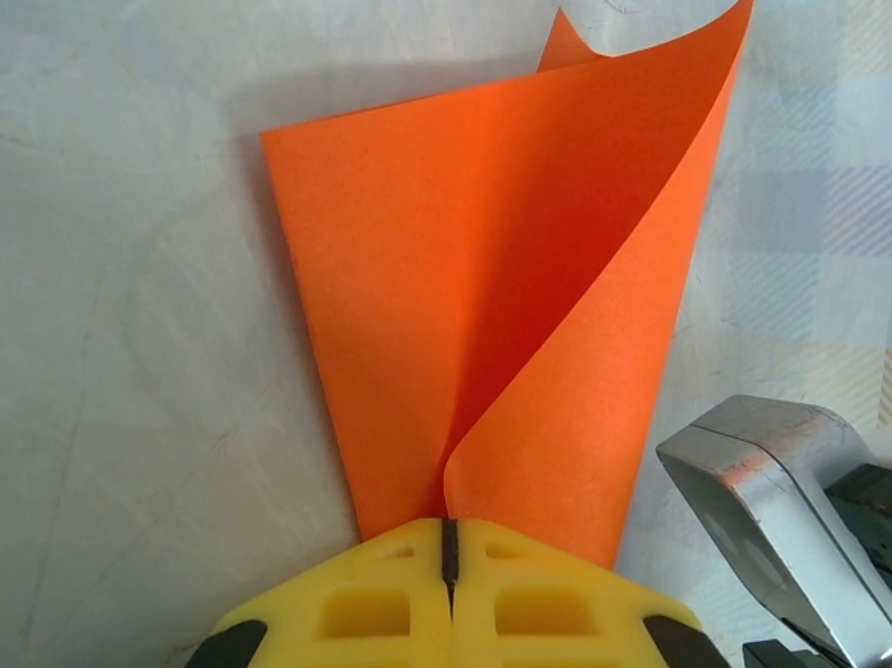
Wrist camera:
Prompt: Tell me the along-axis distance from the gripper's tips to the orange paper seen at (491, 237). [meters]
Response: 0.016 meters

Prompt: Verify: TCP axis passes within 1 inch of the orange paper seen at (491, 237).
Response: nope

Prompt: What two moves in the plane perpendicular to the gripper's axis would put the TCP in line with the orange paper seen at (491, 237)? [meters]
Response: right: 0.006 meters; up: 0.046 meters

